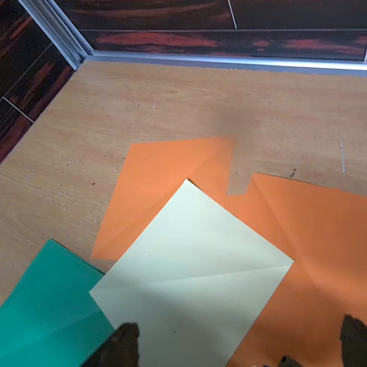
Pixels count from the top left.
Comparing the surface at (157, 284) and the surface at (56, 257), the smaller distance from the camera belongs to the surface at (157, 284).
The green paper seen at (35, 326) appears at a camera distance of 373 mm.
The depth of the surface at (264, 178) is 334 mm.
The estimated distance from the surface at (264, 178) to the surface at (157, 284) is 189 mm.
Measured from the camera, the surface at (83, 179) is 479 mm away.
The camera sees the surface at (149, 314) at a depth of 314 mm.
